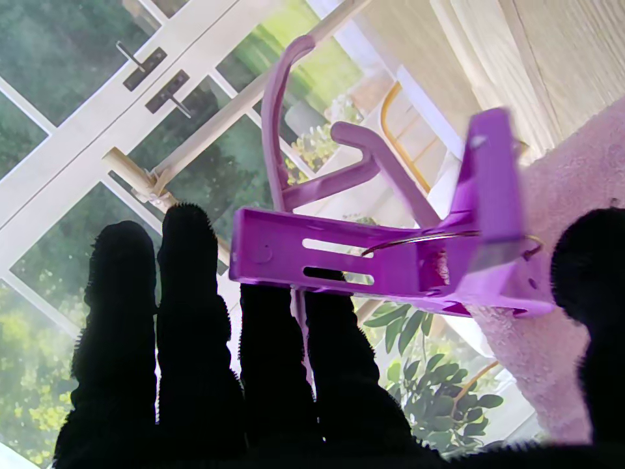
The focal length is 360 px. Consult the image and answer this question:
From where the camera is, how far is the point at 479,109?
501 mm

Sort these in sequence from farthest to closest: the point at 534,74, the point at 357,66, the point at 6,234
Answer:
the point at 357,66 → the point at 6,234 → the point at 534,74

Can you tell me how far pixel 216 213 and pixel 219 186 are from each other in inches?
1.60

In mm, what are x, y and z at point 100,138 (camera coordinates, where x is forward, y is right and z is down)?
(477, -296, -134)

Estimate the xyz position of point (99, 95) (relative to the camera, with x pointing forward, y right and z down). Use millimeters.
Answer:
(472, -296, -193)

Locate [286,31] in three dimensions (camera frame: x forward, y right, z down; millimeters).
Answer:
(537, -41, -307)

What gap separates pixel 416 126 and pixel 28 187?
0.597 metres

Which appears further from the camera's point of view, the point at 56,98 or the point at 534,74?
the point at 56,98

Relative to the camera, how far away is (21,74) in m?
0.440

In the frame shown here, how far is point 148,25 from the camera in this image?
0.482 meters

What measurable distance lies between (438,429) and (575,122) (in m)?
0.593

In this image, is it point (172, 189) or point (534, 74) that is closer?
point (534, 74)

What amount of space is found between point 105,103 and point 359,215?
16.36 inches

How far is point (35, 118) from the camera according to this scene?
1.474ft

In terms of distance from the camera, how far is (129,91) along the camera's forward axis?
48.3cm

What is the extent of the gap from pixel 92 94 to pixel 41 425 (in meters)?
0.472

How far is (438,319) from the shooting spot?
2.266 feet

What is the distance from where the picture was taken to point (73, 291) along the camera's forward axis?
477 millimetres

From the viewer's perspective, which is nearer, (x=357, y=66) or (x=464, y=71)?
(x=464, y=71)

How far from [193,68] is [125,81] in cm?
9.5

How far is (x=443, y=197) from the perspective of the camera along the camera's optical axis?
2.153 feet

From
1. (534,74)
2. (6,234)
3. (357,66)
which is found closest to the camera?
(534,74)

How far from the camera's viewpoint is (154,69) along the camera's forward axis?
0.491 meters
